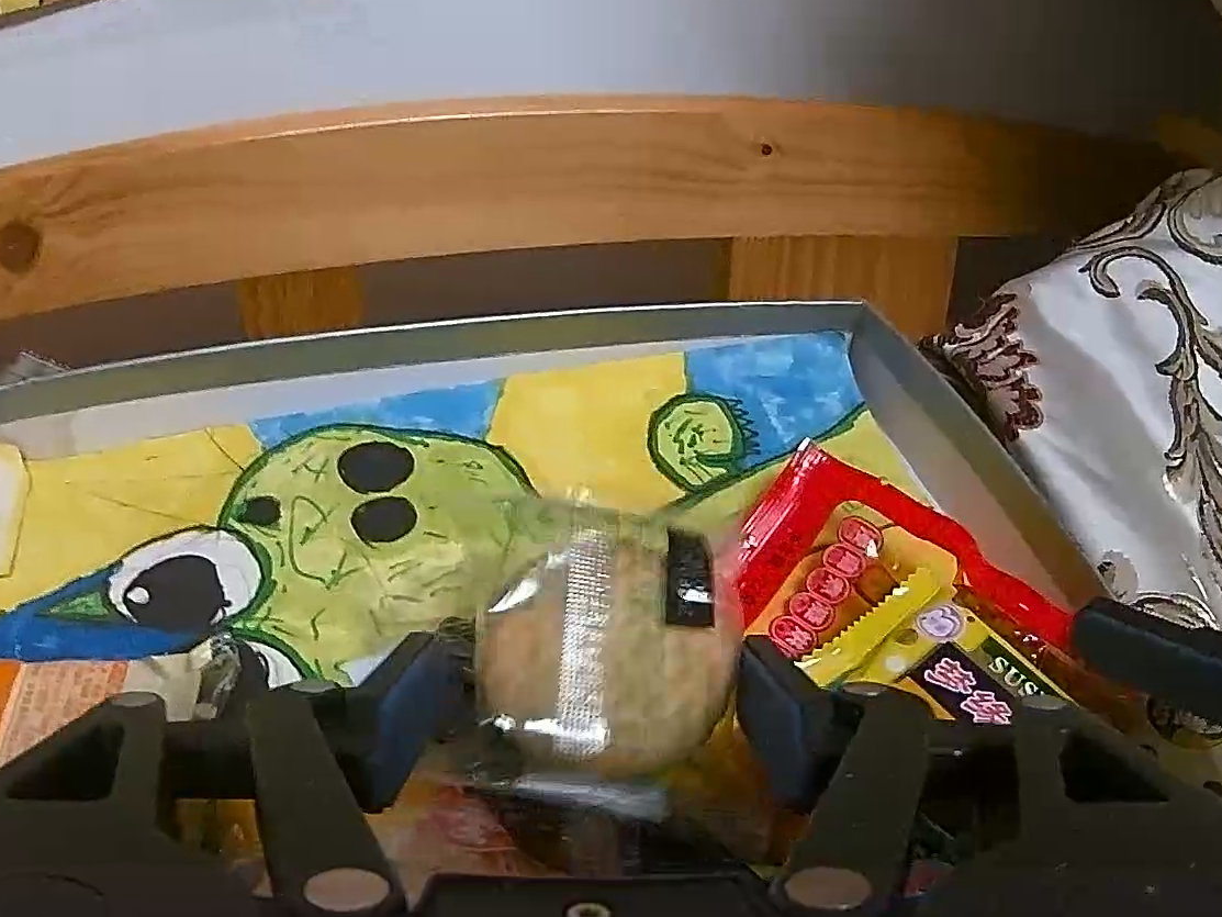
Q1. Is the round cake more than 7 cm wide, edge to edge? Reply YES or NO.
A1. NO.

Q2. How far is the painted drawing from me, looking through this camera (centimeters)? A rough figure will do. Number only.
A2. 25

Q3. Identify whichever of the round cake and the red packet lies farther from the camera.
A3. red packet

Q4. For this image, determine the depth of the grey shallow box. (Unit: centimeters) A rough figure will do. Number only.
A4. 27

